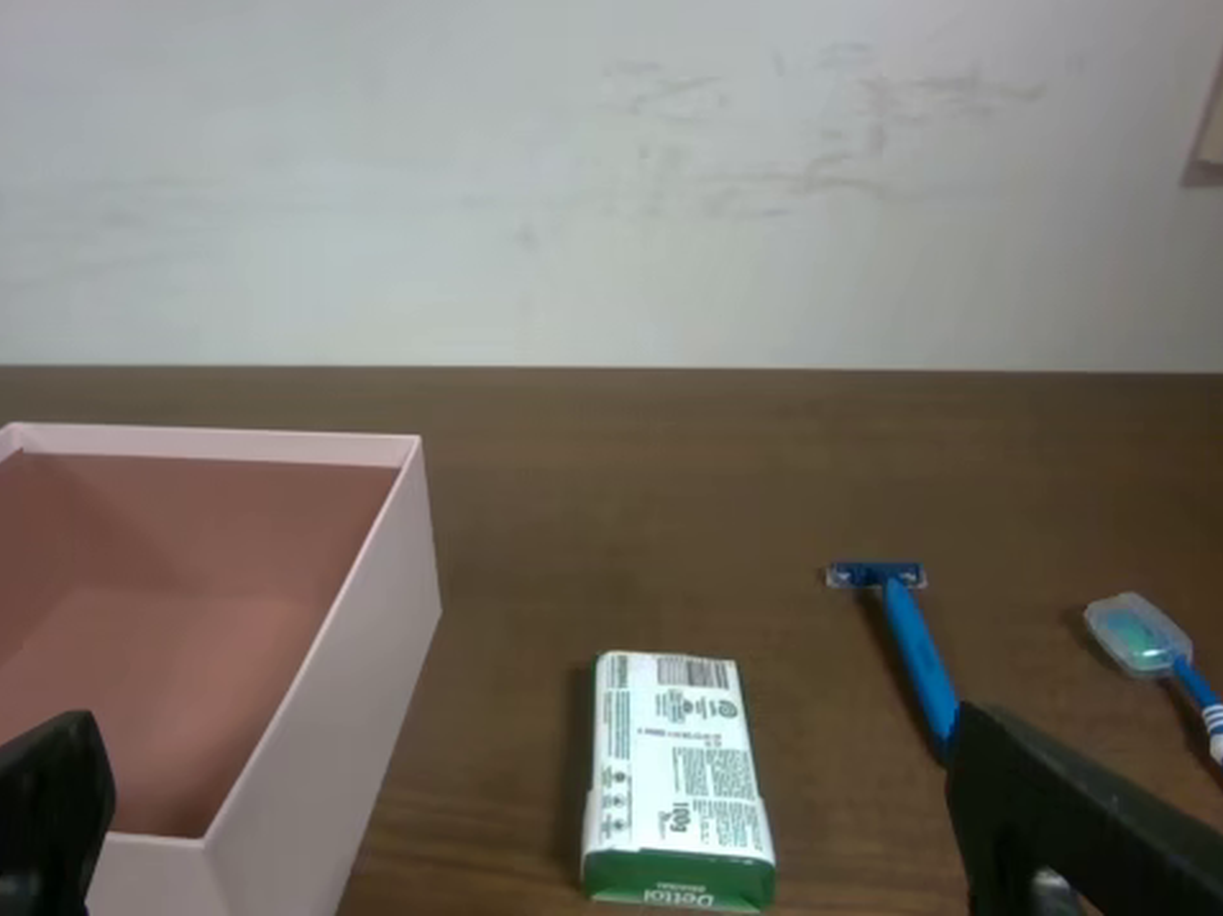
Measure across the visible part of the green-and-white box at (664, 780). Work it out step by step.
True size ≈ 5.1 cm
Opposite edges: (592, 776), (755, 786)
Size in the image = sqrt((755 - 592)^2 + (786 - 776)^2) = 163 px
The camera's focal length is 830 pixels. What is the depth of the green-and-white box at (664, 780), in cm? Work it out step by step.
Distance = focal length * true size / size in the image = 830 * 5.1 / 163 = 26.0 cm
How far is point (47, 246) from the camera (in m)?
0.64
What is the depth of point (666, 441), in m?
0.52
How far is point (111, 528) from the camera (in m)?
0.39
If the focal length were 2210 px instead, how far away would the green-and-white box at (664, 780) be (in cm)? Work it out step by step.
Distance = focal length * true size / size in the image = 2210 * 5.1 / 163 = 69.1 cm
